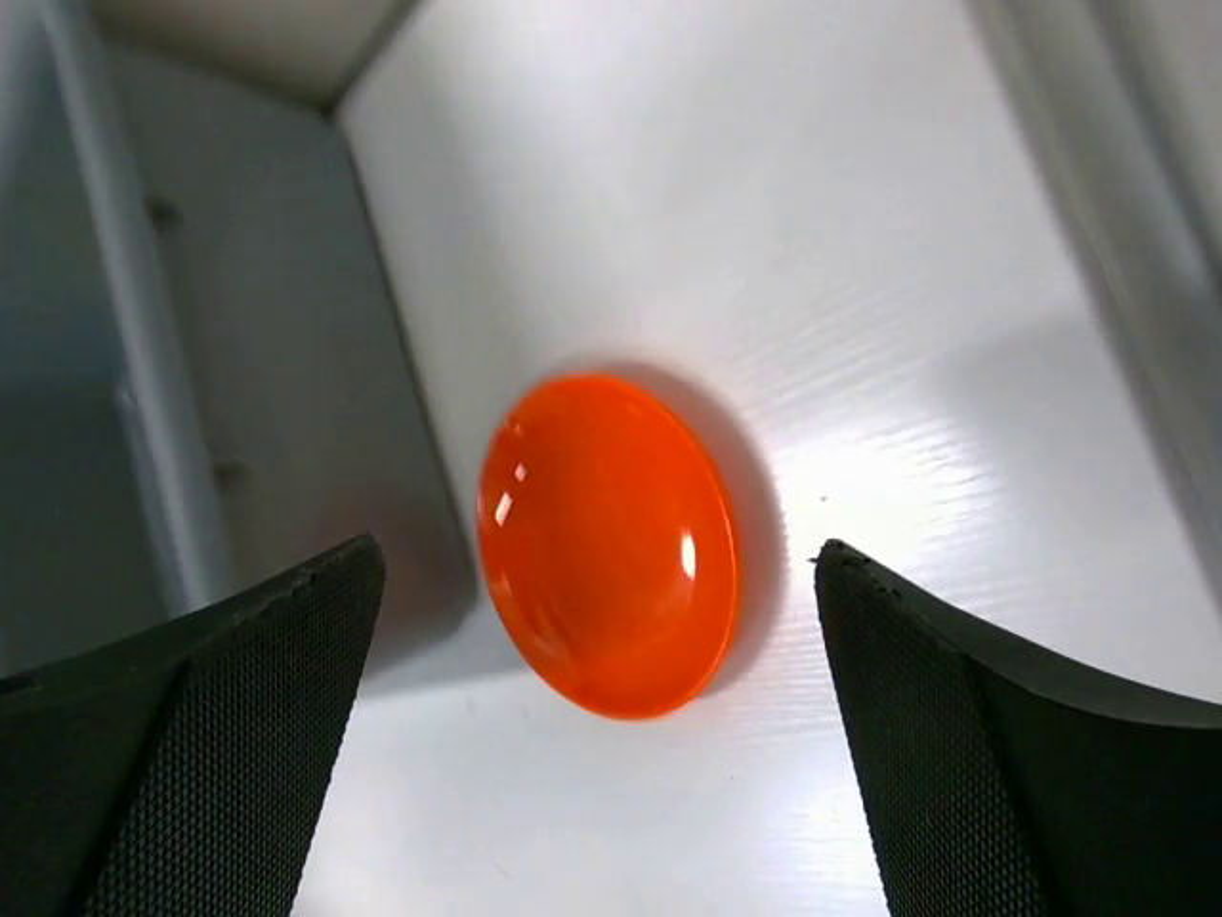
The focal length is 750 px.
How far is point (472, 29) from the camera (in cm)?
35.5
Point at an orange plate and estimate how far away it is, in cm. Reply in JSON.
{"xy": [608, 554], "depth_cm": 33.7}
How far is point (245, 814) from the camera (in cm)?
9.7
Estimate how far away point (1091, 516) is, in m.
0.218
